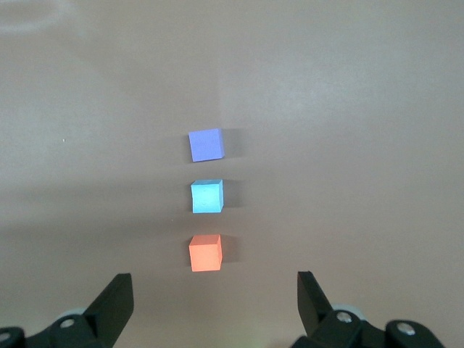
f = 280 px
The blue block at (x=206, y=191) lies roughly 0.418 metres from the fingertips.
